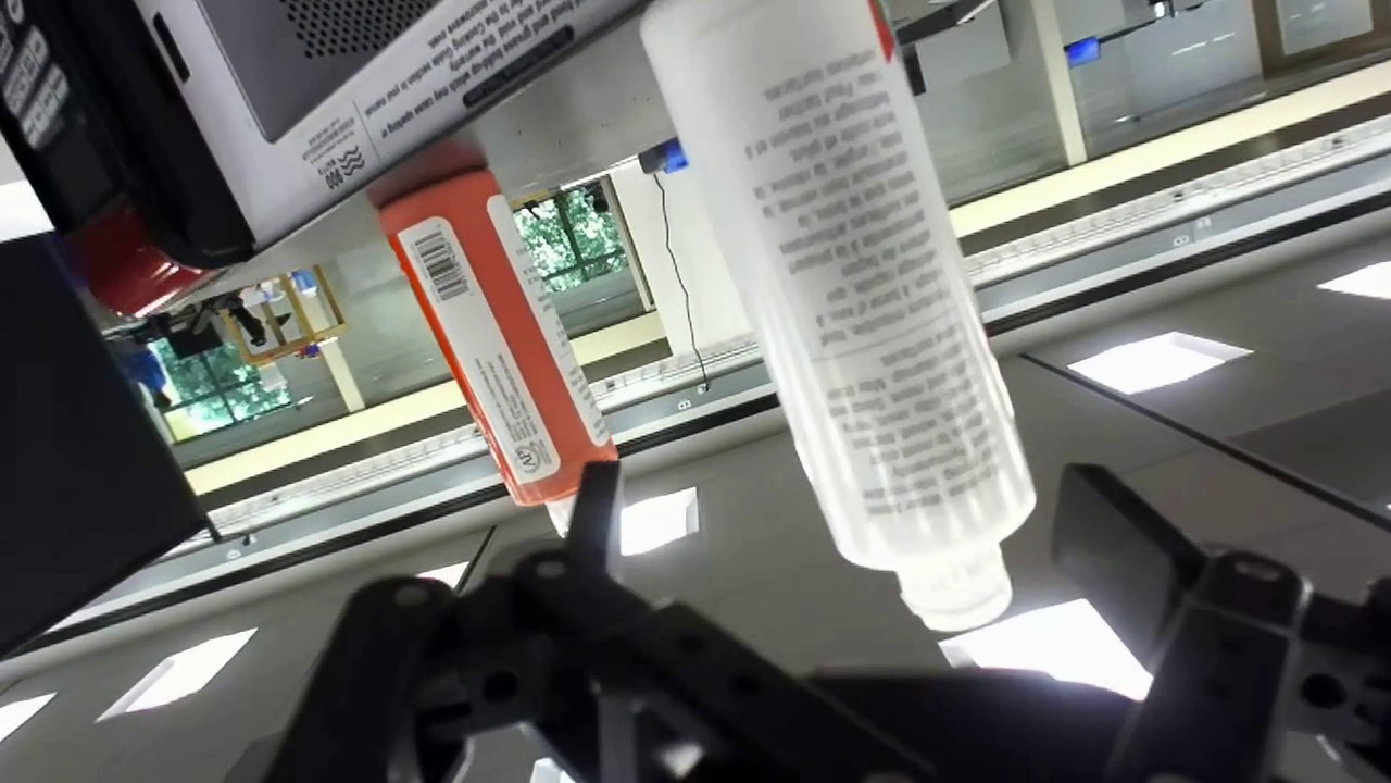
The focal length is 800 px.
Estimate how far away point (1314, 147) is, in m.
4.255
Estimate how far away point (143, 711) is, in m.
3.265
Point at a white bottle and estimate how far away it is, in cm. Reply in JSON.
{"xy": [859, 294], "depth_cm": 16.6}
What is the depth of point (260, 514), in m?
4.211
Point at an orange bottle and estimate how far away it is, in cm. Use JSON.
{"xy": [493, 337], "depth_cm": 31.9}
